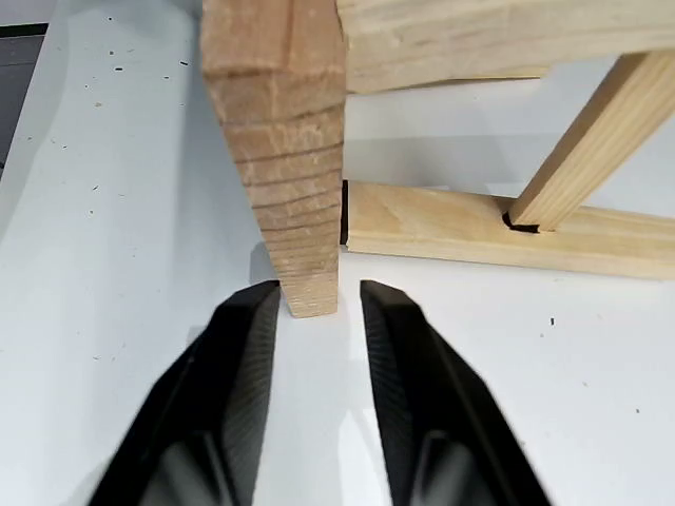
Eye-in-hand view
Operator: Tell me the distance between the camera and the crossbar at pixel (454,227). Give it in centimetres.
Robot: The camera's distance to the crossbar at pixel (454,227) comes out to 14.5 cm.
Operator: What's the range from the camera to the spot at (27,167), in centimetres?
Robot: In this image, the depth of the spot at (27,167) is roughly 19.5 cm.
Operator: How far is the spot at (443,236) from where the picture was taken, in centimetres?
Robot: The distance from the camera to the spot at (443,236) is 14.3 cm.
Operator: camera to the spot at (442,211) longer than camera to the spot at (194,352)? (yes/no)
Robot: Yes.
